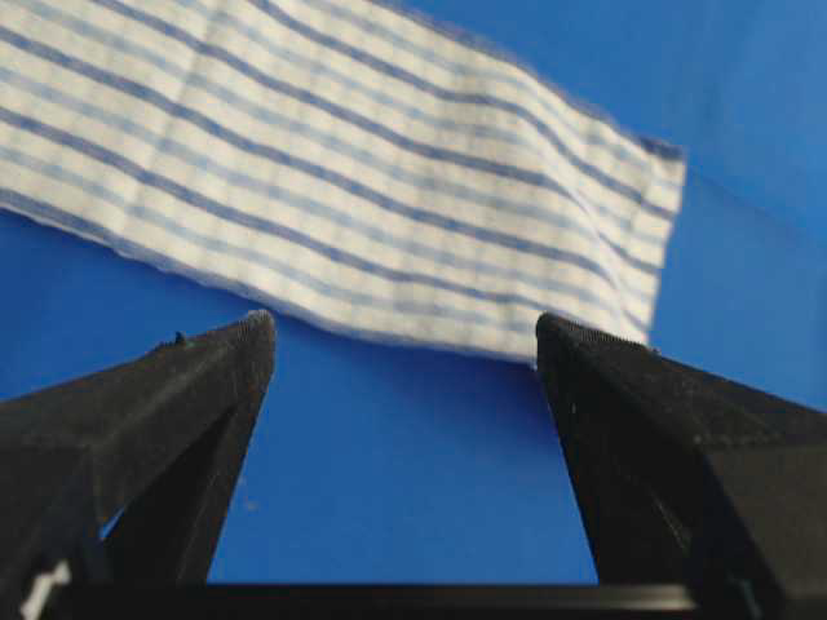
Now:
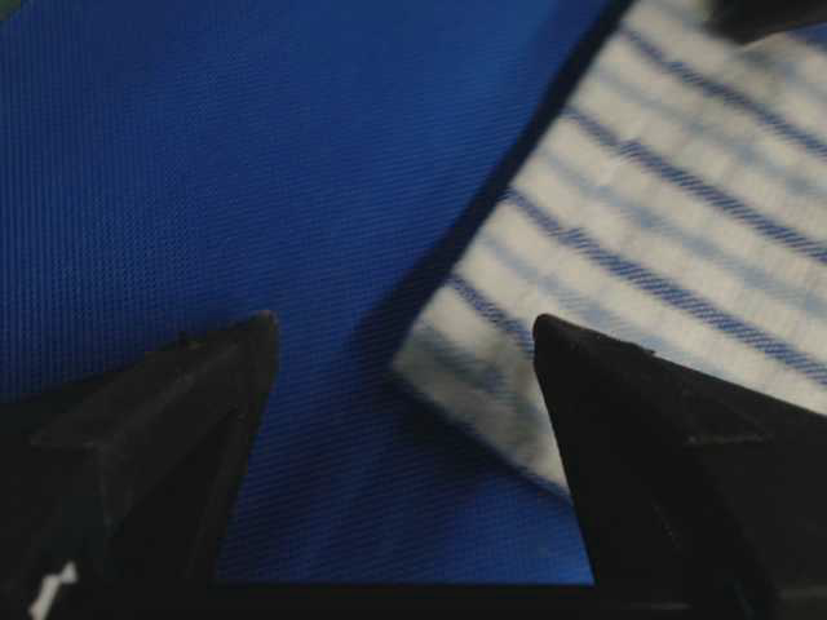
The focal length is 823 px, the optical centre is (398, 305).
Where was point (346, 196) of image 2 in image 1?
out of view
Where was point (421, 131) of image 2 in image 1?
out of view
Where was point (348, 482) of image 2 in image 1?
out of view
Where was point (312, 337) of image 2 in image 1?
out of view
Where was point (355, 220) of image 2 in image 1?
out of view
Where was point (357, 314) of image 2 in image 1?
out of view
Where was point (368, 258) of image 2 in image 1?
out of view
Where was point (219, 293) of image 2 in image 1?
out of view
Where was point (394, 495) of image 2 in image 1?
out of view
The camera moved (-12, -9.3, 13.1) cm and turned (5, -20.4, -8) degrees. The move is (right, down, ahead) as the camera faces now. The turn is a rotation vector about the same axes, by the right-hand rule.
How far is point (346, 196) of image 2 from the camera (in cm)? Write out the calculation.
Same point in image 1: out of view, so can't triangulate
Depth by eye ~ 19.4 cm
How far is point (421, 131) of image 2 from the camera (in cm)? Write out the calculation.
Same point in image 1: out of view, so can't triangulate
Depth by eye ~ 20.1 cm
